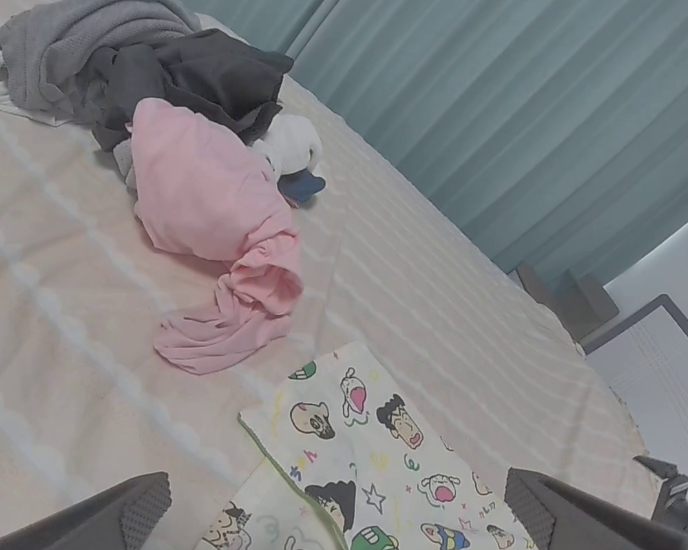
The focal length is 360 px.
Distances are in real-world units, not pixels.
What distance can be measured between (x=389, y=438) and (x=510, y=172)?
1334mm

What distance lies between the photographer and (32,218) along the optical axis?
0.235 meters

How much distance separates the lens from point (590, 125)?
118.4 cm

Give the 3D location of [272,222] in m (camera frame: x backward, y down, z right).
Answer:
(-0.300, -0.045, -0.061)

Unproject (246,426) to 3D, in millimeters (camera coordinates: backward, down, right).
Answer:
(-252, 115, -75)

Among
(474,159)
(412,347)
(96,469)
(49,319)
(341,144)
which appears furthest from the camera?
(474,159)

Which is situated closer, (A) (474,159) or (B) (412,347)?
(B) (412,347)

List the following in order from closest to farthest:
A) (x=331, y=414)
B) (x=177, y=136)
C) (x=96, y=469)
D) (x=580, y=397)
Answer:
(x=96, y=469) → (x=177, y=136) → (x=331, y=414) → (x=580, y=397)

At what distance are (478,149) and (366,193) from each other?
793mm

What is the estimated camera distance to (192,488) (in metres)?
0.196

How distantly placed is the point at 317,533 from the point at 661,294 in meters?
1.609

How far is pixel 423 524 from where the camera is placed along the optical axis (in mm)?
282

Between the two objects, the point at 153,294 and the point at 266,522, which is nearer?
the point at 266,522

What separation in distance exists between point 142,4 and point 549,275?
180.8 centimetres

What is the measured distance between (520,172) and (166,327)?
4.794ft

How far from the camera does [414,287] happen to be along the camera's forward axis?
637mm

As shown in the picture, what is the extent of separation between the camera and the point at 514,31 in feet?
3.581

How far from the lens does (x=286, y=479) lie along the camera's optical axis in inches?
9.40

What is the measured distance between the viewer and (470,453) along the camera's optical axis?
416mm

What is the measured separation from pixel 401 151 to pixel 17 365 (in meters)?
1.427

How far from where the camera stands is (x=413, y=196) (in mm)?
1079

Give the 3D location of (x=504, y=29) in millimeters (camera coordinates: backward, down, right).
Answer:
(-1095, -900, 581)

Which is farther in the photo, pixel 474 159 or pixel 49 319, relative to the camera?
pixel 474 159
